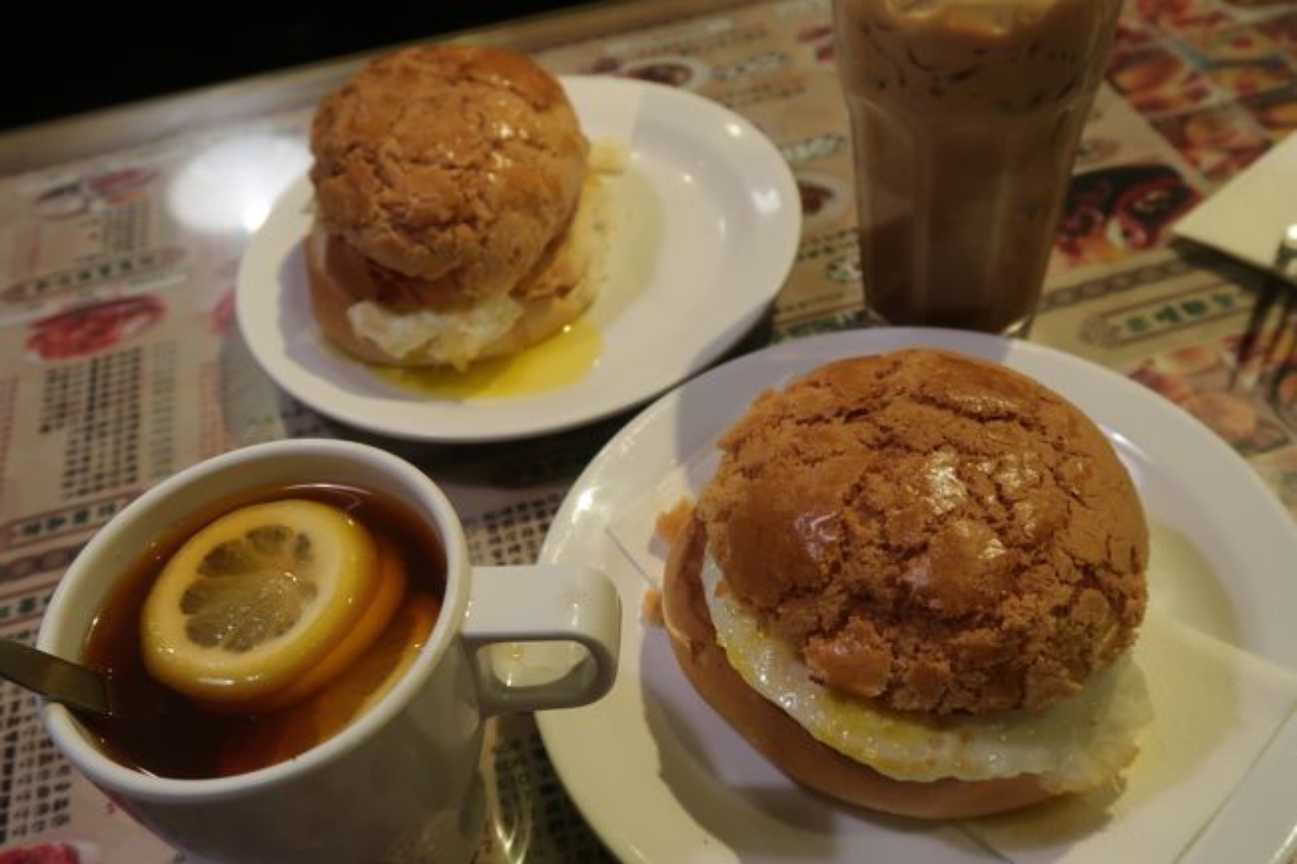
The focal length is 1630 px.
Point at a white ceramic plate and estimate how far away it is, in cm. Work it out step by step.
Location: (643, 306)
Endpoints: (276, 378), (799, 202)
Span in the image = sqrt((799 - 276)^2 + (378 - 202)^2) = 552 px
Real span ≈ 16.6 cm
Distance = focal length * real span / span in the image = 1630 * 16.6 / 552 = 49.0 cm
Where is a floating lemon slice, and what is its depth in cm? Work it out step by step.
Location: (260, 603)
Endpoints: (150, 673), (370, 535)
Span in the image = sqrt((370 - 150)^2 + (673 - 535)^2) = 260 px
Real span ≈ 5.2 cm
Distance = focal length * real span / span in the image = 1630 * 5.2 / 260 = 32.6 cm
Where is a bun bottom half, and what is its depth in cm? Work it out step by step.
Location: (791, 733)
Endpoints: (663, 613), (1014, 809)
Span in the image = sqrt((1014 - 663)^2 + (809 - 613)^2) = 402 px
Real span ≈ 8.6 cm
Distance = focal length * real span / span in the image = 1630 * 8.6 / 402 = 34.9 cm
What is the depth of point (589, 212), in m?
0.499
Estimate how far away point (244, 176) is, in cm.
58.4
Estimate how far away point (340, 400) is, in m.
0.451
